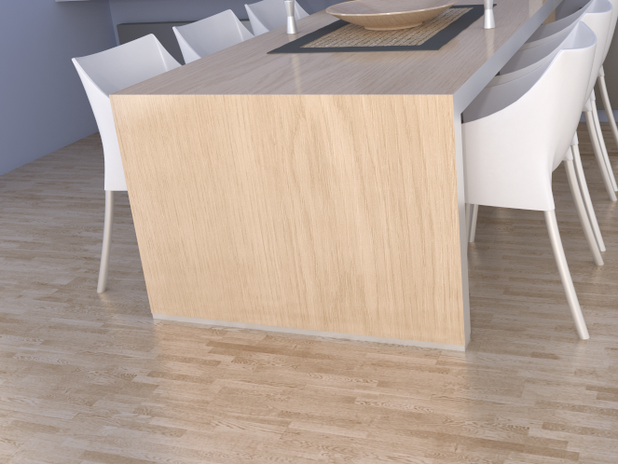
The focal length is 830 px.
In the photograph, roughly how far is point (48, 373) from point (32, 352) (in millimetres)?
155

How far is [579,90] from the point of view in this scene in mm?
2124

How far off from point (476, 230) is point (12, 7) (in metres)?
2.77

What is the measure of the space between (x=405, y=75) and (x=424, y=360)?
78 cm

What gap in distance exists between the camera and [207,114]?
2.28 m

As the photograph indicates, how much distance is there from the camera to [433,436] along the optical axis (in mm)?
1923

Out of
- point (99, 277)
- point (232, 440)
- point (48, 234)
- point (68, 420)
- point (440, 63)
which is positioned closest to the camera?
point (232, 440)

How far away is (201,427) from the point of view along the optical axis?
6.81ft

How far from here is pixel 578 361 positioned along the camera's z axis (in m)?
2.14

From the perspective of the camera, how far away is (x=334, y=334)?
94.4 inches

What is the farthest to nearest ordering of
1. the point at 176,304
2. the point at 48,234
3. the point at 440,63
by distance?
1. the point at 48,234
2. the point at 176,304
3. the point at 440,63

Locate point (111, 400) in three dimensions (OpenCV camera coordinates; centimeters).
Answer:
(-52, 44, 224)

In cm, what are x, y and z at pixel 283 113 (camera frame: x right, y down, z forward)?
(-7, -31, 218)

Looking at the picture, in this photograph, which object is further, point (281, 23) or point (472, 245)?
point (281, 23)

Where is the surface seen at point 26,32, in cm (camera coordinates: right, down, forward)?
(-148, -105, 444)

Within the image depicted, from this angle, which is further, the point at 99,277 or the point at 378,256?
the point at 99,277

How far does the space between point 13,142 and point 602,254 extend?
3.08 m

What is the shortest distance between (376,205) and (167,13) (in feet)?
10.3

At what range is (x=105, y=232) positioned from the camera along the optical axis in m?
2.79

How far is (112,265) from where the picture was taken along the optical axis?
3090 mm

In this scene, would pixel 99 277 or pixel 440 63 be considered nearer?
pixel 440 63

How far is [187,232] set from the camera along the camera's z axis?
246 centimetres

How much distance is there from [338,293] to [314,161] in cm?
39
